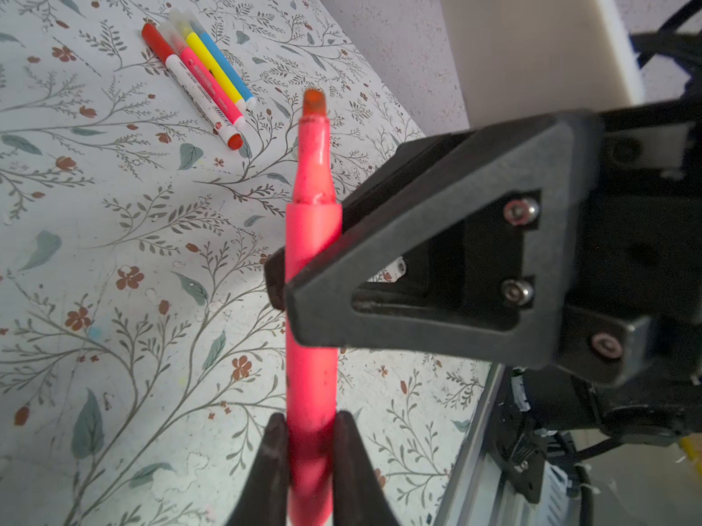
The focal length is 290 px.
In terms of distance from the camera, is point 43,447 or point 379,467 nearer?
point 43,447

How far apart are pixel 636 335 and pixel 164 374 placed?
0.215m

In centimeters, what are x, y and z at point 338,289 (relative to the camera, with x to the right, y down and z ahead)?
(-0.4, 0.6, 7.6)

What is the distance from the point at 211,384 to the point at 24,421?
0.092m

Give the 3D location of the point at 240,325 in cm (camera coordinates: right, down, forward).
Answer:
(-8.6, 4.5, 21.7)

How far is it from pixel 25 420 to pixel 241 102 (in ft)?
0.990

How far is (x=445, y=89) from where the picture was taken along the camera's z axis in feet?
1.887

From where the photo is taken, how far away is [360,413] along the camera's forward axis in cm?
24.8

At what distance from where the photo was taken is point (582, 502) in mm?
360

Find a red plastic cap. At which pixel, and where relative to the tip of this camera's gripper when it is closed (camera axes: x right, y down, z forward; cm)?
[152,36], offset (-18.6, -26.3, 17.7)

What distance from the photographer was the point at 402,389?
28.4 cm

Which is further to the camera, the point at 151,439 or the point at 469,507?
the point at 469,507

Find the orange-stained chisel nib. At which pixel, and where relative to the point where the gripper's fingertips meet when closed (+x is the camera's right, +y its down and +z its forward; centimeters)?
(313,102), offset (0.2, -9.5, -0.8)

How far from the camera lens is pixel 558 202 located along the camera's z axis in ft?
0.276

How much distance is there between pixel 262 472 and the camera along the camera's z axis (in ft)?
0.216

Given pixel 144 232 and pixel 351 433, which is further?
pixel 144 232

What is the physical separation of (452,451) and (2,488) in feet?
1.028

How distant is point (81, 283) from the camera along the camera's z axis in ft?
0.545

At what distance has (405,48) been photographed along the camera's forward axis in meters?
0.583
